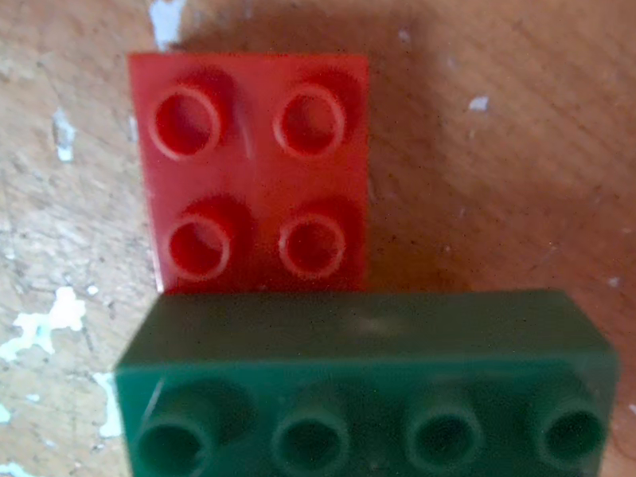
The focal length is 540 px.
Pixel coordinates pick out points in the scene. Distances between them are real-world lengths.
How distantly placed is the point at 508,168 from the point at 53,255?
8.5 centimetres

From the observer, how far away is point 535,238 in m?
0.101

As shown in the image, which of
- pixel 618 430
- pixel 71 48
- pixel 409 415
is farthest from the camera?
pixel 618 430

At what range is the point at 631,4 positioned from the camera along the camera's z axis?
8.8cm

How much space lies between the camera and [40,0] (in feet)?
0.298

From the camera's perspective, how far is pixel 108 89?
0.311 feet

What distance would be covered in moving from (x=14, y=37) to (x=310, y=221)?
57 millimetres

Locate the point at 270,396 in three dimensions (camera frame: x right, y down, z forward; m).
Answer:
(-0.006, 0.018, 0.066)

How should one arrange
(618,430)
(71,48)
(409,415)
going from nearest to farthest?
(409,415) < (71,48) < (618,430)

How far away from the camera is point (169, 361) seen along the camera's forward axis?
66mm

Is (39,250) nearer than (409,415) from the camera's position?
No

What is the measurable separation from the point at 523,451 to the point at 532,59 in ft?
0.200

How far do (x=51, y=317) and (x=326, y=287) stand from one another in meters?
0.058

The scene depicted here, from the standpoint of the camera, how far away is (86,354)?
0.360 feet

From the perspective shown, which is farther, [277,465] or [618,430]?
[618,430]

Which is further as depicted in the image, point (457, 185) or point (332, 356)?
point (457, 185)

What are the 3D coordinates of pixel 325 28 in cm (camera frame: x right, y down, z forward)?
(0.2, -3.2, 9.1)

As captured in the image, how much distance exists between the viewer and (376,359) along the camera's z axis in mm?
65

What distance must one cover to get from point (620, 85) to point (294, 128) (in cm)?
6.1

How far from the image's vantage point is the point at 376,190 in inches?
3.88

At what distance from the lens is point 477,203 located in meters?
0.099

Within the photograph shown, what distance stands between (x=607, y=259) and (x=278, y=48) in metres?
0.073

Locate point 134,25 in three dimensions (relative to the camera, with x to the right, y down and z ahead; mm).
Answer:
(-29, -32, 92)
